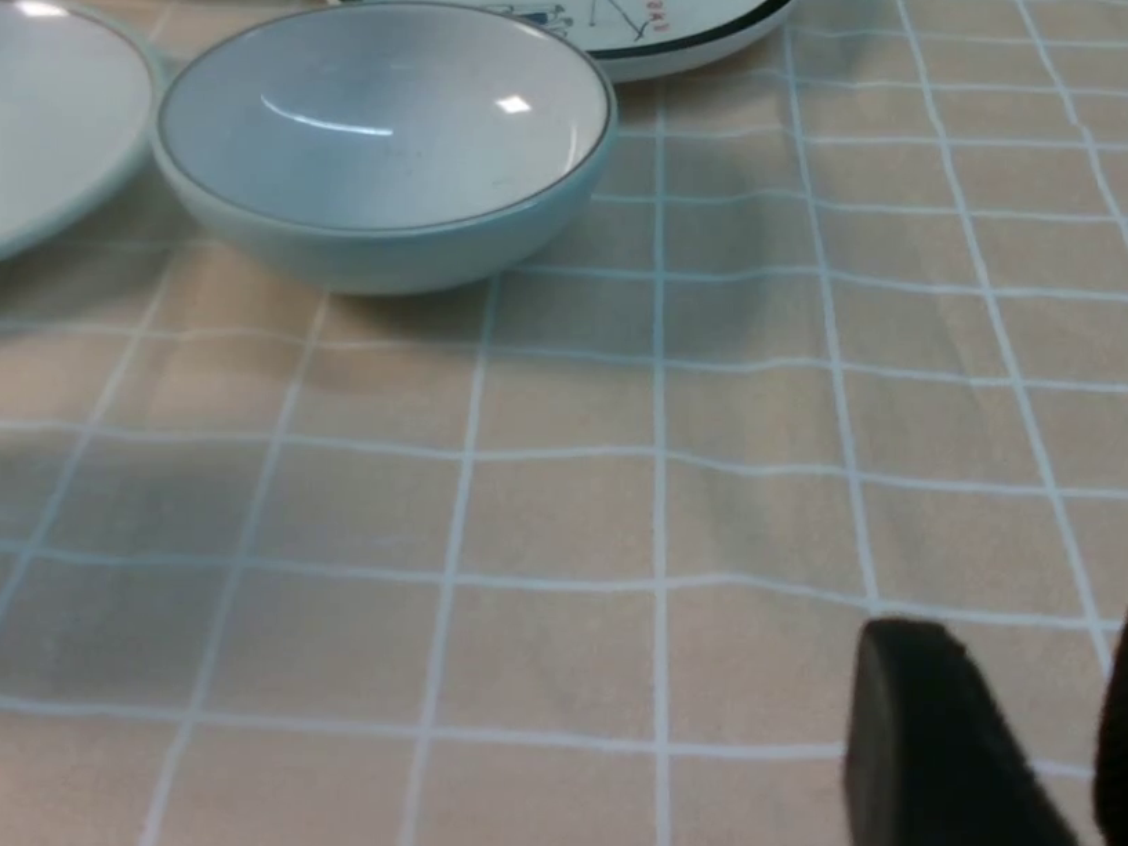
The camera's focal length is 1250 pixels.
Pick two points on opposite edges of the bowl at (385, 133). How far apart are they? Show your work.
Real size: about 12.1 cm
Edges: (156, 149), (609, 149)
Size in pixels = 609 - 156 = 453 px
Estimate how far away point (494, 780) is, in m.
0.247
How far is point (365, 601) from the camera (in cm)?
27.9
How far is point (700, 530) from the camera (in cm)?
29.5
